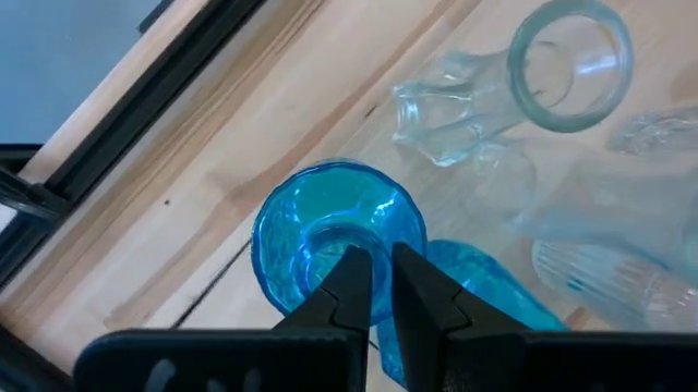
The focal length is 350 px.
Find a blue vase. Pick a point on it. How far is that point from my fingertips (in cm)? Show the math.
Where the fingertips would meet: at (383, 260), depth ≈ 11.0 cm
Blue vase: at (338, 207), depth ≈ 11.3 cm
Ahead = object depth - fingertip depth = 11.3 - 11.0 = 0.3 cm
Right of the fingertips ≈ -1.4 cm
Down from the fingertips ≈ -1.6 cm
Distance = √(ahead² + right² + down²) = √(0.3² + (-1.4)² + (-1.6)²) = 2.1 cm
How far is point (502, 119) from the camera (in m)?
0.23
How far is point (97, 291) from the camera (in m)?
0.27
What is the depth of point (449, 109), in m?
0.23
